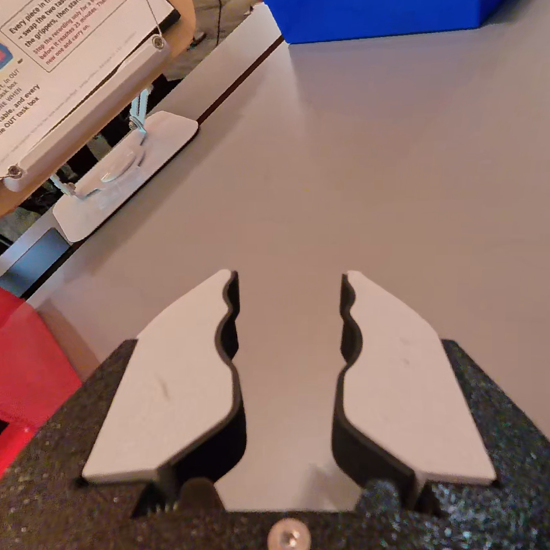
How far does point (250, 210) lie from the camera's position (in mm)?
326

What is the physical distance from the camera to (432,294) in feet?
0.648

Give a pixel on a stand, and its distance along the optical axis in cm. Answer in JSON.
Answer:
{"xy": [128, 173], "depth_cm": 48.6}

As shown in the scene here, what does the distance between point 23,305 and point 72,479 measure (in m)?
0.389

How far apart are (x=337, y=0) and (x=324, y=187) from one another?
24.4 cm

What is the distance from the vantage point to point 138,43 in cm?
38.0

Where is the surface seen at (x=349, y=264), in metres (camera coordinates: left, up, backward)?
(-0.052, 0.006, -0.239)

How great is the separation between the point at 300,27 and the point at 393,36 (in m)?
0.133

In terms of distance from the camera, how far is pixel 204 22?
365.6 cm

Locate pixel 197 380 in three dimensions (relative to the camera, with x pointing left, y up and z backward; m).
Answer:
(0.017, -0.025, -0.078)

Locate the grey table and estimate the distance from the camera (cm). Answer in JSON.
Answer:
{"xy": [460, 180], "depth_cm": 23.5}

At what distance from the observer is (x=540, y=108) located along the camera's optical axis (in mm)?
240

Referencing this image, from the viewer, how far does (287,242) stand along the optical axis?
0.279 m

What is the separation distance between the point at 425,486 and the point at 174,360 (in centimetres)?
6.0

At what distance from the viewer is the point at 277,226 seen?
0.974 ft

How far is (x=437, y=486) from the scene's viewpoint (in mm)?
56
